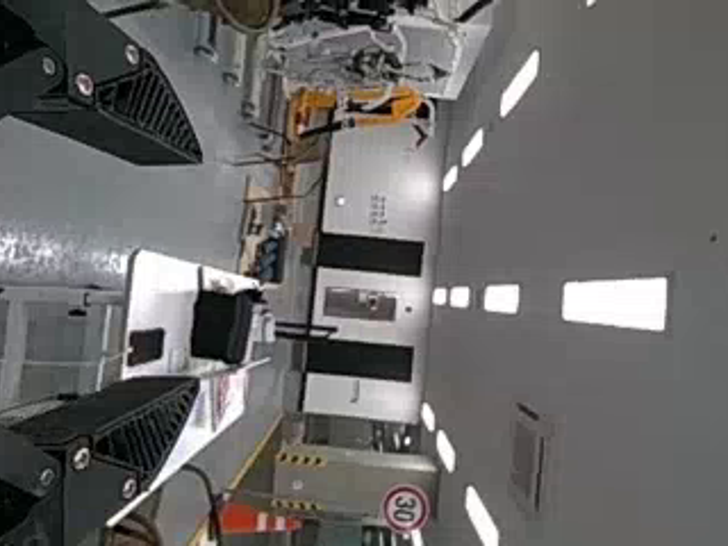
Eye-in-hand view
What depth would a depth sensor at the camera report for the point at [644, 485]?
Approximately 246 centimeters
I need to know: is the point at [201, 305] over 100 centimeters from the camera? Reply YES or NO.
YES
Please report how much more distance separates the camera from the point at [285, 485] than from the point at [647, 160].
Approximately 495 centimeters
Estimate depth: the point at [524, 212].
Approximately 469 centimeters
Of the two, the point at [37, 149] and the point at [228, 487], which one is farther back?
The point at [228, 487]
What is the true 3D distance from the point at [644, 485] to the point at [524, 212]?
Approximately 278 centimeters
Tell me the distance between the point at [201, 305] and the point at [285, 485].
Approximately 705 centimeters
